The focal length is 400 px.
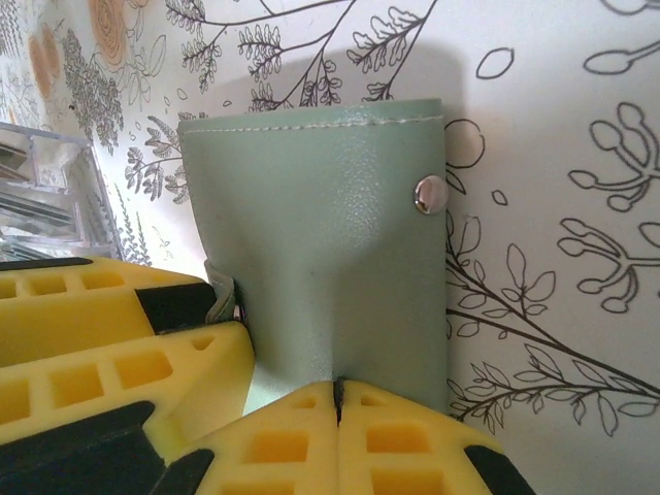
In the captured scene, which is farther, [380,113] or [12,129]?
[12,129]

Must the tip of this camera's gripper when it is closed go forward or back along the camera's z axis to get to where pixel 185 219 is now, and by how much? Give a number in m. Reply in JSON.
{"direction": "forward", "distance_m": 0.071}

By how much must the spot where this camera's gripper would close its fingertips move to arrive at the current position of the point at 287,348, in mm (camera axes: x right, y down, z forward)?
(-12, -11, 3)

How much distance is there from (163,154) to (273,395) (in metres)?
0.109

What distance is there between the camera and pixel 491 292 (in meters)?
0.075

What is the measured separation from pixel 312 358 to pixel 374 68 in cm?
6.4

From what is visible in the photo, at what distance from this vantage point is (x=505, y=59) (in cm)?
6.3

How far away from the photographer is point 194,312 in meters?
0.116

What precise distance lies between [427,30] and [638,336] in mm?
60

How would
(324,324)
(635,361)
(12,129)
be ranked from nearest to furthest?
1. (635,361)
2. (324,324)
3. (12,129)

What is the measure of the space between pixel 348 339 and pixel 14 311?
7.6cm

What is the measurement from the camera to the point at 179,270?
0.599 ft

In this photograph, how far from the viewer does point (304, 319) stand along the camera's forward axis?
8.9cm

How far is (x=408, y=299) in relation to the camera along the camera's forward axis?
0.076 metres

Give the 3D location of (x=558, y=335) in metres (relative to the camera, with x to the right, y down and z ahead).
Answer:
(0.038, 0.015, 0.068)

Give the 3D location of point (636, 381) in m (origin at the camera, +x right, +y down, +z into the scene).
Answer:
(0.047, 0.021, 0.061)

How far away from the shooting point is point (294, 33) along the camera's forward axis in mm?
94

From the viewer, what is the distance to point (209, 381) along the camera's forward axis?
83 millimetres

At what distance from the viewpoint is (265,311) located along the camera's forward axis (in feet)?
0.325

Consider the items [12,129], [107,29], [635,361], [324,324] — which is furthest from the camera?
[12,129]

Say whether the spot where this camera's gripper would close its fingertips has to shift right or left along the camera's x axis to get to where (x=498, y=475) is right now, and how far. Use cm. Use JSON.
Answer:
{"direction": "right", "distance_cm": 2.2}

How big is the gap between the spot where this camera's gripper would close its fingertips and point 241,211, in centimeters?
5.0

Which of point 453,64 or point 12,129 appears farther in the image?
point 12,129

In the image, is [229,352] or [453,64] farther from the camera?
[229,352]

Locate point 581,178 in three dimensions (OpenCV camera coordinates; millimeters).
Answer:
(37, -10, 60)

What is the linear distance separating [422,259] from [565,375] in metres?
0.032
